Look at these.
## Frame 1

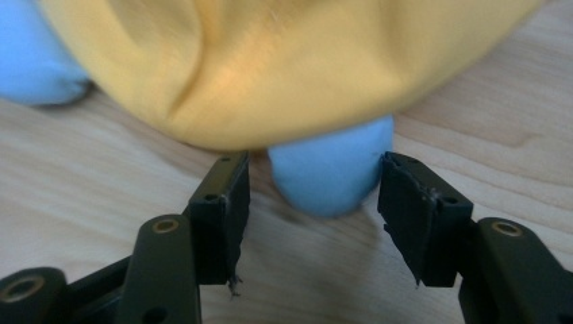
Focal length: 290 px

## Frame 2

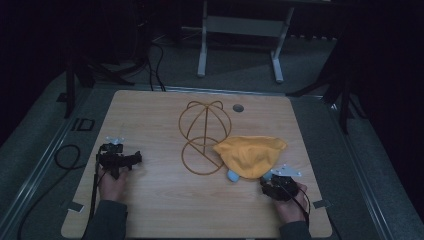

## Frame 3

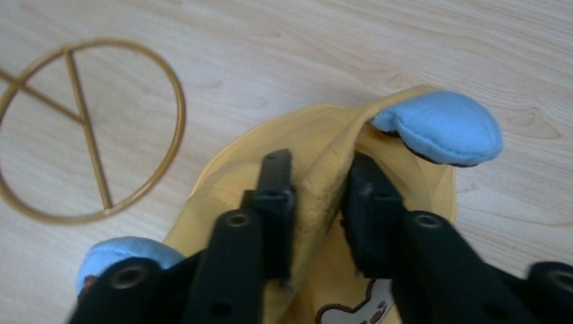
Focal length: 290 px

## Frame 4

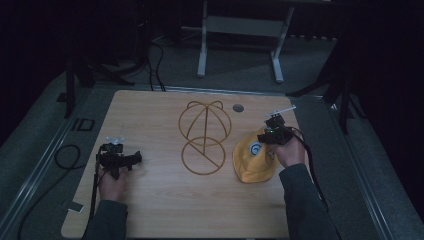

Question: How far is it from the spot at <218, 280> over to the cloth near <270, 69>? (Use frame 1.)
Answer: 2.6 in

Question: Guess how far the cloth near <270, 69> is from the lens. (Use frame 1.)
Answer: 3.9 in

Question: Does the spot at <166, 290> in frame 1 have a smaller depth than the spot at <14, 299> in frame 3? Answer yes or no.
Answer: Yes

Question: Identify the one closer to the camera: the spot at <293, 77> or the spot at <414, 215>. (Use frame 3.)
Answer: The spot at <414, 215>

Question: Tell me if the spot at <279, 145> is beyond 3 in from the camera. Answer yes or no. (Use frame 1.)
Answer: Yes

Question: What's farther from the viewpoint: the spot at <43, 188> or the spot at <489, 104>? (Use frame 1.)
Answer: The spot at <489, 104>

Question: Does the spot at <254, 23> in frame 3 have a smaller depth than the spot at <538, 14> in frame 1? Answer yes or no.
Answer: No

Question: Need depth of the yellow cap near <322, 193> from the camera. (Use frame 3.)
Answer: 3.5 in

